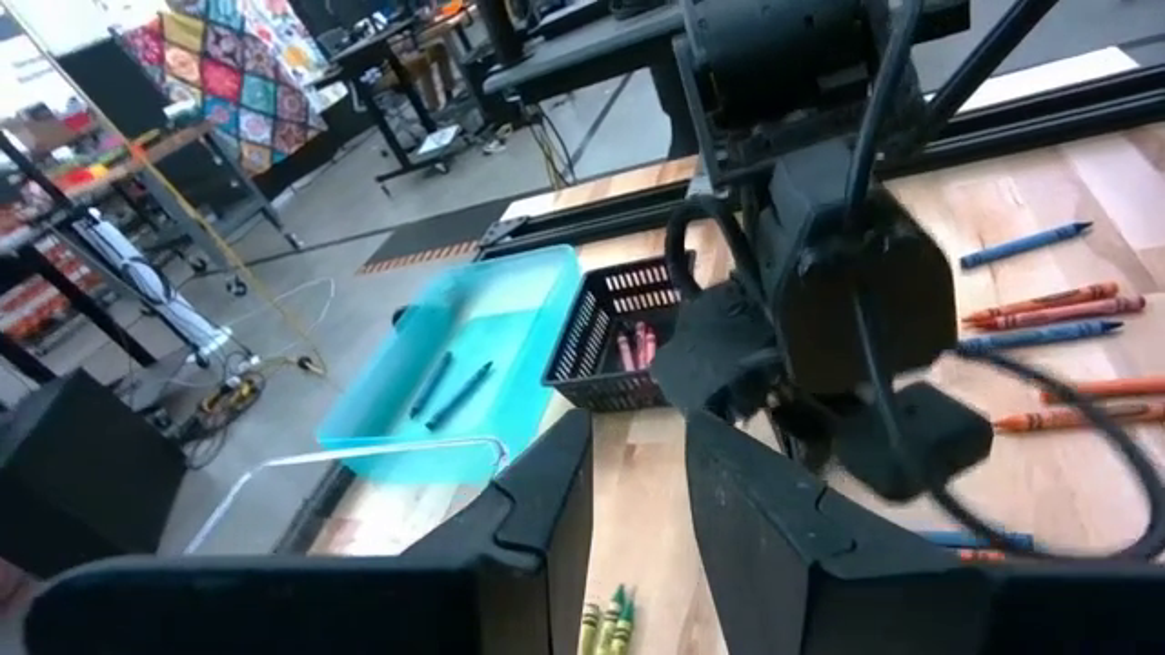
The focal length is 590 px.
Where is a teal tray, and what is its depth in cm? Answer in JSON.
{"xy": [486, 315], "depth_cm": 69.2}
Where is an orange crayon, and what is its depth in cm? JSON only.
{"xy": [1094, 292], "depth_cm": 38.7}
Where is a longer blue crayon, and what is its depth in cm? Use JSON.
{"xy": [1069, 230], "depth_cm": 44.1}
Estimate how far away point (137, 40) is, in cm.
450.4
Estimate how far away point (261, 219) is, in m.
4.747
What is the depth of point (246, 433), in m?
2.492
